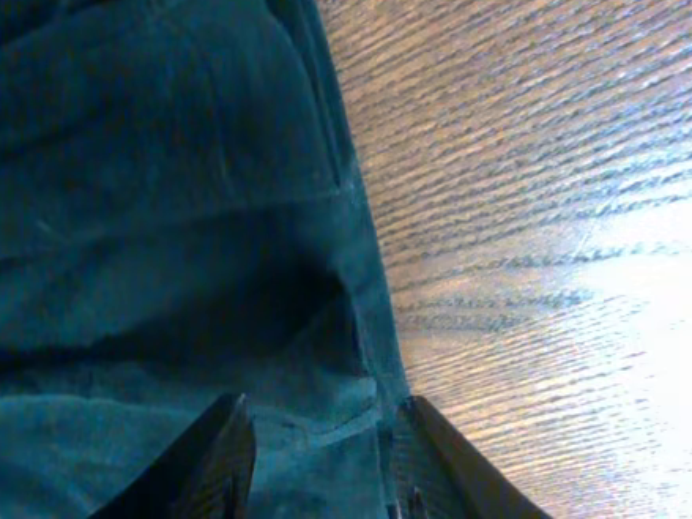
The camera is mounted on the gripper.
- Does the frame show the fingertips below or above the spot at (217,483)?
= above
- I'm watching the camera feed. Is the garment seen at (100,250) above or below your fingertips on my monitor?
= above
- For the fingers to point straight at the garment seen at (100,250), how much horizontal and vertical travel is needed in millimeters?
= left: 63; up: 7
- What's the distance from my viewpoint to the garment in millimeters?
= 145
